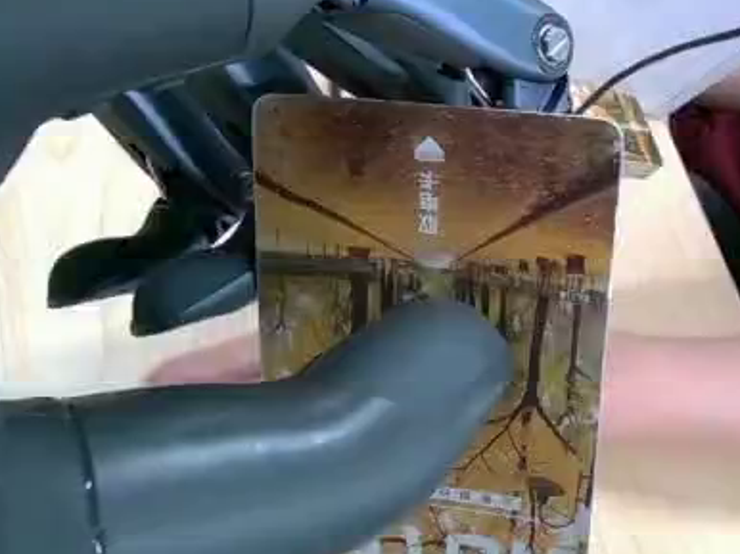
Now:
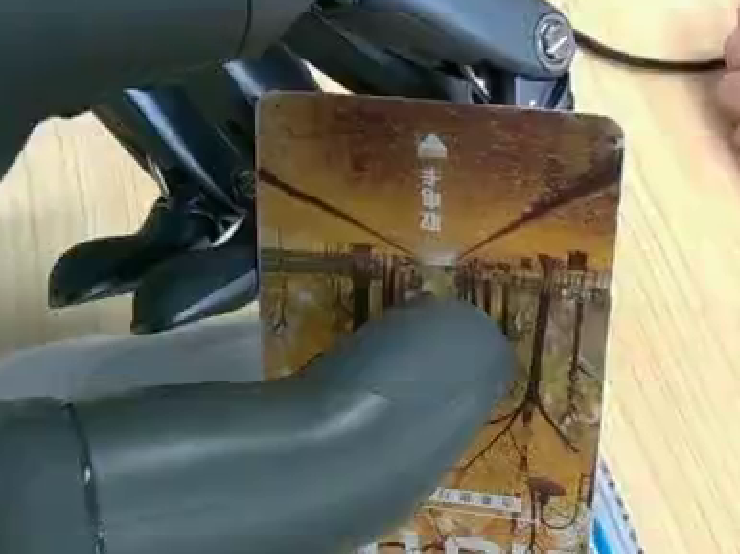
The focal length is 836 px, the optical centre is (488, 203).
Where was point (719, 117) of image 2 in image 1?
hidden
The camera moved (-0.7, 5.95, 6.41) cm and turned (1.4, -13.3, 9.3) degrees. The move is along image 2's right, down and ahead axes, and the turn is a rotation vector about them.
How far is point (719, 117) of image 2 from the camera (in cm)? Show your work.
Same point in image 1: hidden, so can't triangulate
Depth ≈ 43.6 cm
